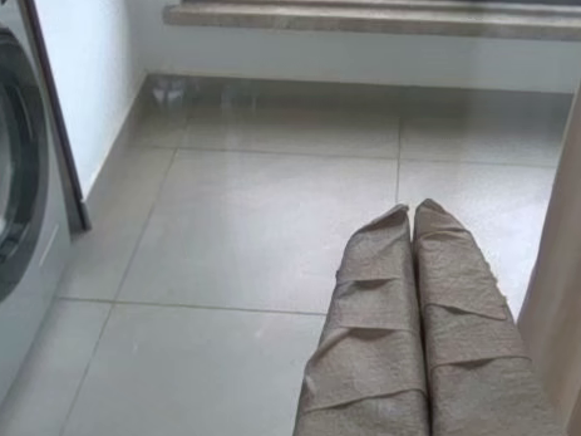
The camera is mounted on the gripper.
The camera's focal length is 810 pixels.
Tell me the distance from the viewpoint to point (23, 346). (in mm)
1472 millimeters.
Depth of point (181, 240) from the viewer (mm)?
Close to 1713 millimeters.
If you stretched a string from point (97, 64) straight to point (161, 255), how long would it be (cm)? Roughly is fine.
About 44 centimeters.
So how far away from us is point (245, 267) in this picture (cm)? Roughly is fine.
Point (245, 267) sits about 166 centimeters away.
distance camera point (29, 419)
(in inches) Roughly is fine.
Depth: 56 inches.
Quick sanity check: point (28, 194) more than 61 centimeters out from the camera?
Yes.
